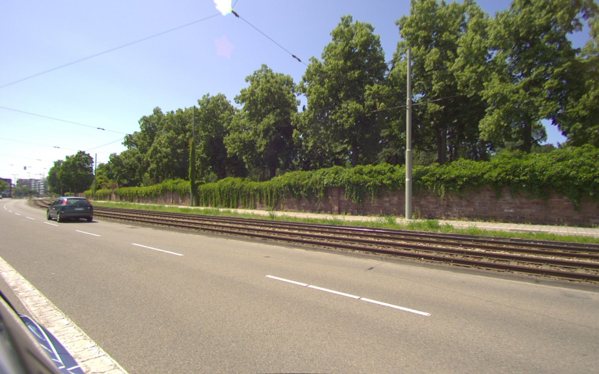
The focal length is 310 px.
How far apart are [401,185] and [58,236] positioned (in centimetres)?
1711

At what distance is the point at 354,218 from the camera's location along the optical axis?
1584 cm

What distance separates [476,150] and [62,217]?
1529 inches

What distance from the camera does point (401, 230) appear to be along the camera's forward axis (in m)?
13.0

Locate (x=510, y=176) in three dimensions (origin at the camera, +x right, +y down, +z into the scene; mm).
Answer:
(10782, -470, 15561)

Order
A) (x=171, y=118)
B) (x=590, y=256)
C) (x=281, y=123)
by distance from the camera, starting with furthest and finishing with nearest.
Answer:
(x=171, y=118)
(x=281, y=123)
(x=590, y=256)

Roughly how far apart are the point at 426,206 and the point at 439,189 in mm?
1285

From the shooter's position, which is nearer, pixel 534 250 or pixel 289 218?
pixel 534 250

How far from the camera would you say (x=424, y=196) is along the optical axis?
18529 millimetres

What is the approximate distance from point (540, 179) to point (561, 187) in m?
0.84

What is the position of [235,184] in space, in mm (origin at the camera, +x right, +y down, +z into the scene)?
(-6095, -83, 31674)

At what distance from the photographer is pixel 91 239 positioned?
369 inches

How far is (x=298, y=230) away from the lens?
12.6 metres

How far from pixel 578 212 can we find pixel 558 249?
791 centimetres

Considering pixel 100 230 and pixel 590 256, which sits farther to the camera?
pixel 100 230

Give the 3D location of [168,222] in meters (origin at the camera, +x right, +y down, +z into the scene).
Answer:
(-6.59, 1.85, 16.24)

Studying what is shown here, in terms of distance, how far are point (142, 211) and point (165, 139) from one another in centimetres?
2738

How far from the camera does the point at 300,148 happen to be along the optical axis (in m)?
37.1

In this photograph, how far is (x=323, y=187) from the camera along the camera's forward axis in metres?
22.8

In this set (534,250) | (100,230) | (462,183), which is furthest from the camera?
(462,183)

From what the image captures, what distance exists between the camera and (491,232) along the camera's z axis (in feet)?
38.0

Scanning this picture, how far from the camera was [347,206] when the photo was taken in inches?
860

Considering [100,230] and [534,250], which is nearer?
[534,250]
